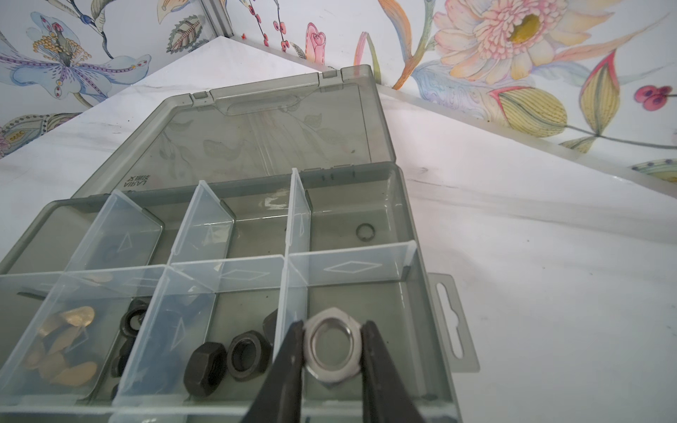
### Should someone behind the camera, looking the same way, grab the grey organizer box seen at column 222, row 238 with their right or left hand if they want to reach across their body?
right

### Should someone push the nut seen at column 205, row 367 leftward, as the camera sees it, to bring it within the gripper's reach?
no

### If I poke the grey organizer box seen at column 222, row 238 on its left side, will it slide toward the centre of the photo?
yes

